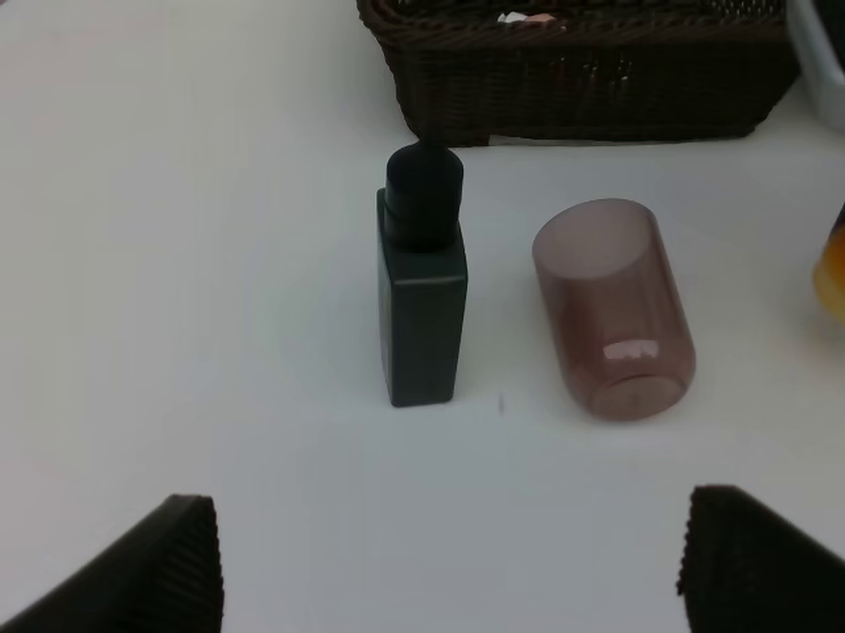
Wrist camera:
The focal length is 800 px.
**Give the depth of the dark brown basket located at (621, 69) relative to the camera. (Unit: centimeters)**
47.6 cm

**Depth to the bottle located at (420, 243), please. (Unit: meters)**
0.323 m

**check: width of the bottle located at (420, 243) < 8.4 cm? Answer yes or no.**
yes

